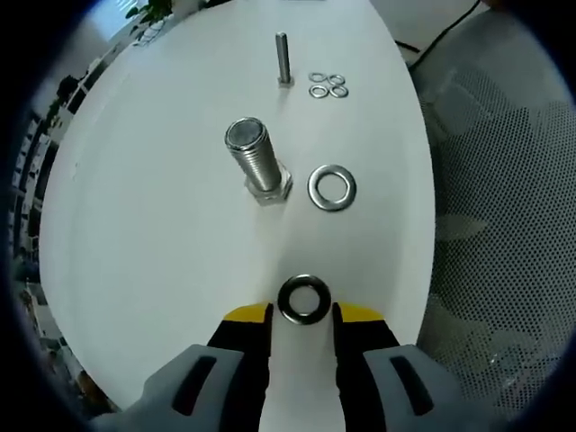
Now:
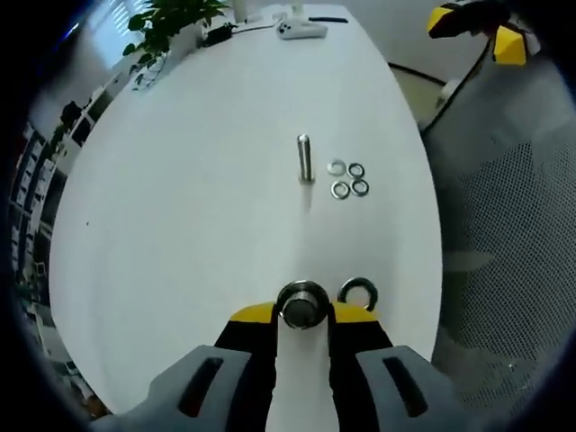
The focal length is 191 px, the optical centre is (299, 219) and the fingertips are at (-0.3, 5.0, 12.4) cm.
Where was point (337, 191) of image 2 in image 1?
[316, 92]
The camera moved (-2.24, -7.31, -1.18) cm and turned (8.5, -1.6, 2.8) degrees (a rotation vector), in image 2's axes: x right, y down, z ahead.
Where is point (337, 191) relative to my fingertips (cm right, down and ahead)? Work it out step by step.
In image 1: (316, 92)
Lens distortion: too large to triangulate
Depth ≈ 18.5 cm
Right of the camera = (x - centre x) × depth / focal length = (337 - 299) × 18.5 / 191 = 3.7 cm
Down from the camera = (y - centre y) × depth / focal length = (191 - 219) × 18.5 / 191 = -2.7 cm
From the fingertips = (right, down, depth) - fingertips = (3.7, -2.7, 18.5) - (-0.3, 5.0, 12.4) = (4.0, -7.7, 6.1) cm
Between the fingers? no
